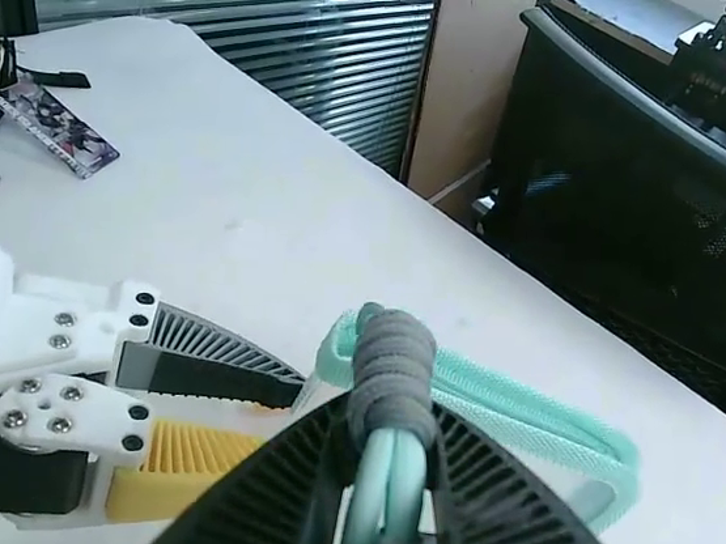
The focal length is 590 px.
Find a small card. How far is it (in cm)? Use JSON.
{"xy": [52, 124], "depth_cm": 51.0}
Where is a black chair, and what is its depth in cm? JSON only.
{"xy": [667, 222], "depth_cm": 60.2}
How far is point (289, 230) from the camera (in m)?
0.531
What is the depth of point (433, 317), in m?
0.509
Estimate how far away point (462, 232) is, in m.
0.601
